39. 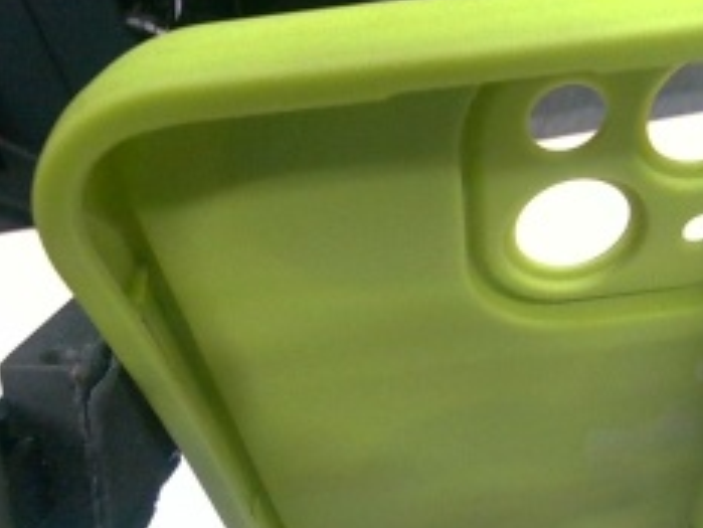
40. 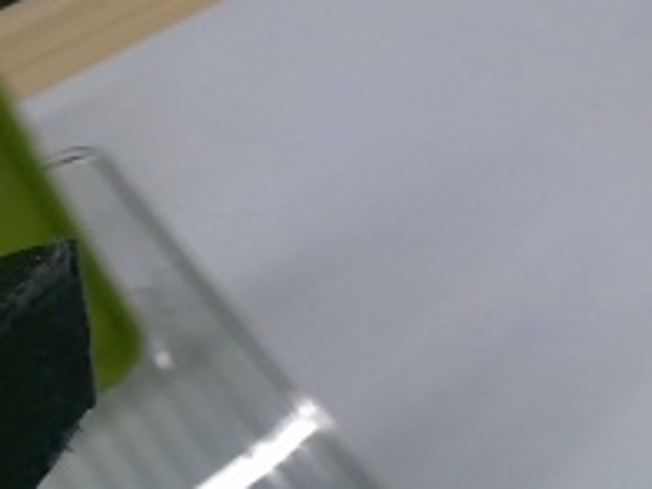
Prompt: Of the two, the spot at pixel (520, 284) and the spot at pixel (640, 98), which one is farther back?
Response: The spot at pixel (640, 98) lies farther out.

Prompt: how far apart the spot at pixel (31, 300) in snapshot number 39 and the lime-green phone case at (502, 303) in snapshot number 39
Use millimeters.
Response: Roughly 270 mm in a straight line.

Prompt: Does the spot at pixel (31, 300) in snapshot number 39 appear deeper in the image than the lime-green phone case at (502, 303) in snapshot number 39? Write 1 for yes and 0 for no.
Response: 1

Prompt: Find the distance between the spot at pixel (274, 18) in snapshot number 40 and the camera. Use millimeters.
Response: Roughly 349 mm.

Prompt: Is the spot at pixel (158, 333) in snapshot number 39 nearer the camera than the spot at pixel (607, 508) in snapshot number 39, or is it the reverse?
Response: The closer one is the spot at pixel (158, 333) in snapshot number 39.

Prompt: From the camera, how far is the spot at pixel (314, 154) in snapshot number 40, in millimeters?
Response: Close to 299 mm.

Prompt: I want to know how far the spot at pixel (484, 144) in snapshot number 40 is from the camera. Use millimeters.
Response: That's 297 mm.

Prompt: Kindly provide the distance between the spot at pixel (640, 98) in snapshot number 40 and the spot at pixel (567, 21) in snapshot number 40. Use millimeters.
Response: Roughly 57 mm.

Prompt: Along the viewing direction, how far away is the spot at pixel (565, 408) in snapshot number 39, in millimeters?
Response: Its depth is about 84 mm.

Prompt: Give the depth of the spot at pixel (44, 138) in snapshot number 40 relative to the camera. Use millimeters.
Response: 313 mm from the camera.

